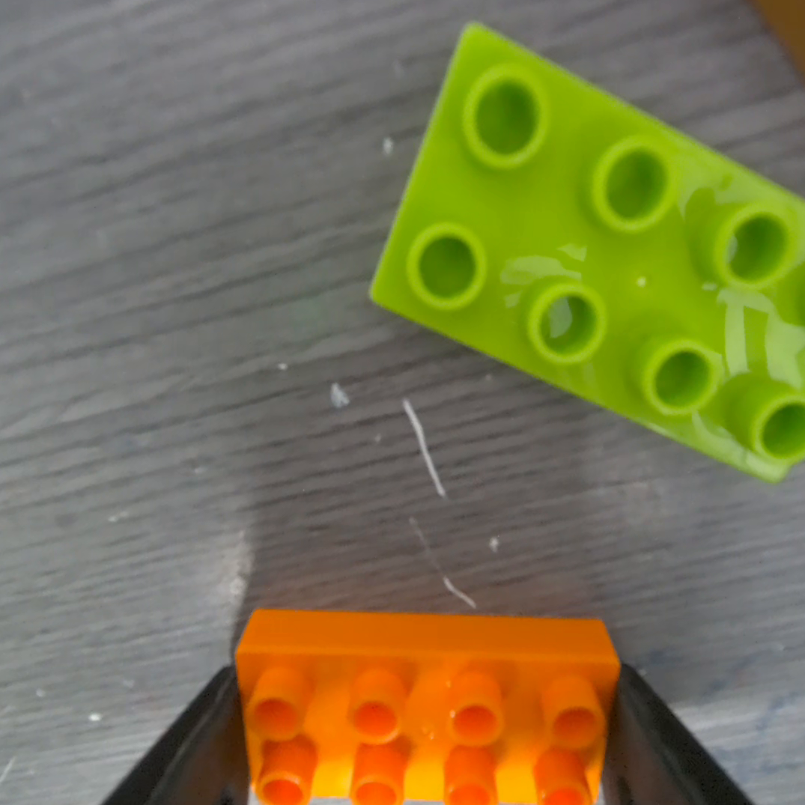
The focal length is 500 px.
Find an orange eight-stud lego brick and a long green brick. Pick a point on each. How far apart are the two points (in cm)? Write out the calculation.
Orange eight-stud lego brick: at (448, 709), depth ≈ 8.0 cm
Long green brick: at (588, 247), depth ≈ 6.0 cm
Gap across the image ≈ 6.5 cm
Depth gap = 8.0 - 6.0 = 2.0 cm
Distance = sqrt(gap across the image^2 + depth gap^2) = sqrt(6.5^2 + 2.0^2) = 6.8 cm
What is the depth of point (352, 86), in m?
0.065
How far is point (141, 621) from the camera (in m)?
0.092
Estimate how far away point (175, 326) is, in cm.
7.5
